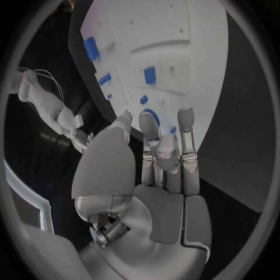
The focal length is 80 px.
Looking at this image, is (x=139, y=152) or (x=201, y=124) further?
(x=139, y=152)

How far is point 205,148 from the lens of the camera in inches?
5.77

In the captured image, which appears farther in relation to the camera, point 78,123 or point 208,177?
point 78,123

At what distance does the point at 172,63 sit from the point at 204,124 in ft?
0.327

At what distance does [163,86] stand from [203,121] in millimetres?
88

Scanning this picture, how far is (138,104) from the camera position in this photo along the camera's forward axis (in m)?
0.215

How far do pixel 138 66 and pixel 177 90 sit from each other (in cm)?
8.3

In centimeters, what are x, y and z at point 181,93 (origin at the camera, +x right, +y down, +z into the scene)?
(6.9, -6.3, 11.4)

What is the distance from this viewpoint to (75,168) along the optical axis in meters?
0.977

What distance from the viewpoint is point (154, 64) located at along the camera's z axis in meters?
0.105

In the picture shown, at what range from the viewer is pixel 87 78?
358 millimetres

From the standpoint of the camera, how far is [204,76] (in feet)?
0.240

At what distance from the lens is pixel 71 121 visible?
0.863 feet

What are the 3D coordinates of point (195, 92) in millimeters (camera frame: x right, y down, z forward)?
(84, -59, 97)

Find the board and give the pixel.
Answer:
[192,35]

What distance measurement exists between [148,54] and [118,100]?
0.170 m

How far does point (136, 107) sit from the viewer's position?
22.9cm

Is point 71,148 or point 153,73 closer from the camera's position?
point 153,73
